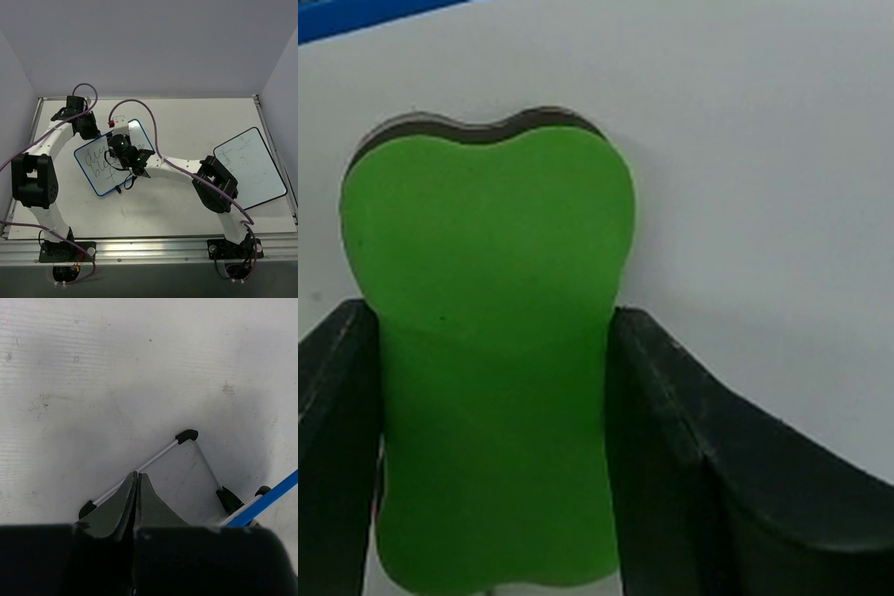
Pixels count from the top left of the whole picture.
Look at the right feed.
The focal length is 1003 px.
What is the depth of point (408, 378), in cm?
13.9
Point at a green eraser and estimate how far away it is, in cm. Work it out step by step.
Pixel: (489, 217)
Edge pixels: (478, 125), (528, 581)
Size in pixels = √((528 - 478)² + (581 - 125)²) = 459 px
Actual size ≈ 6.6 cm
Distance from the camera = focal length × actual size / size in pixels = 1003 × 6.6 / 459 = 14.4 cm
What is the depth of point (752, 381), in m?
0.15
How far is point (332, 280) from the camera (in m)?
0.14
